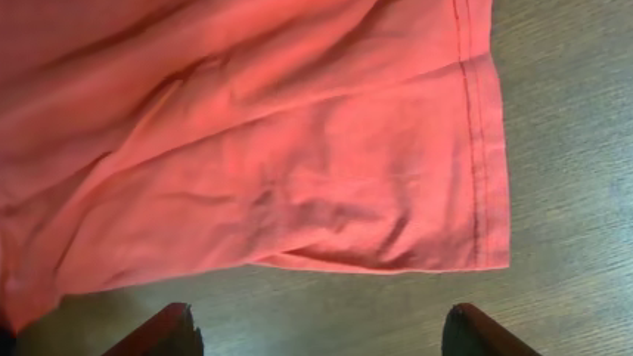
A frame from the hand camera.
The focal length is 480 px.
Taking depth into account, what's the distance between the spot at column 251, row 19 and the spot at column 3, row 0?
roughly 18.3 cm
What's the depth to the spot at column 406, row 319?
roughly 31.1 cm
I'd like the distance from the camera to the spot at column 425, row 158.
roughly 27.6 cm
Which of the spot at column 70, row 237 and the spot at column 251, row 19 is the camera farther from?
the spot at column 70, row 237
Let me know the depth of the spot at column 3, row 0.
roughly 32.1 cm
